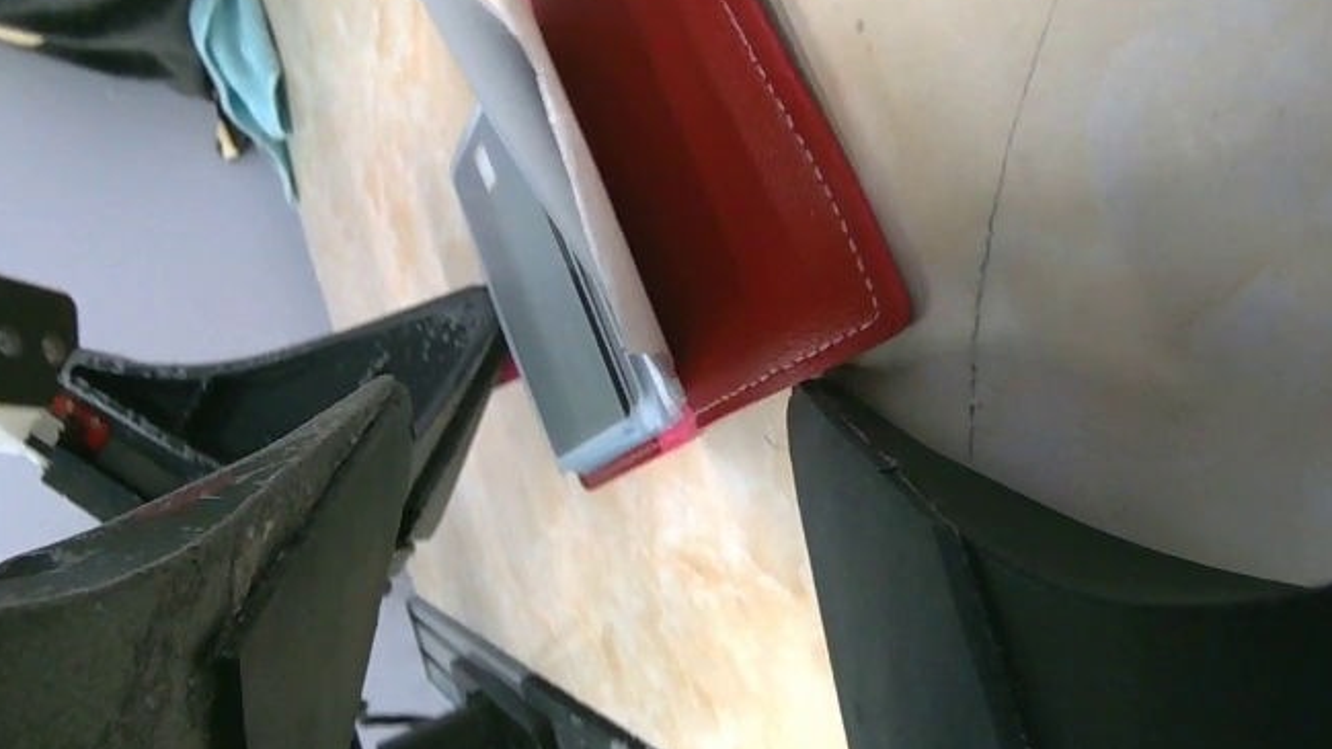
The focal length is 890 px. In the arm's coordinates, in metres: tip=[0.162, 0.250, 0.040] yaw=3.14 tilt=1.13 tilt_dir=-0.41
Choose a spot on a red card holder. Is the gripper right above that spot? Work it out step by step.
Red card holder: at (754, 239)
Where the gripper would land: (740, 352)
Offset right in the picture ≈ 0.001 m
Offset up in the picture ≈ 0.023 m
Picture right, in the arm's axes = (cos(yaw), sin(yaw)) = (cos(3.14), sin(3.14)) = (-1.000, 0.002)
Picture up, in the arm's axes = (-sin(yaw), cos(yaw)) = (-0.002, -1.000)
Move = offset right · picture right + offset up · picture up = 0.001 · (-1.000, 0.002) + 0.023 · (-0.002, -1.000) = (-0.001, -0.023) m
Goal = tip + move = (0.162, 0.250) + (-0.001, -0.023) = (0.161, 0.227) m
Length of the move = √((-0.001)² + (-0.023)²) = 0.023 m
Lined up (within 0.02 m)? 0.023 ≥ 0.02, so no
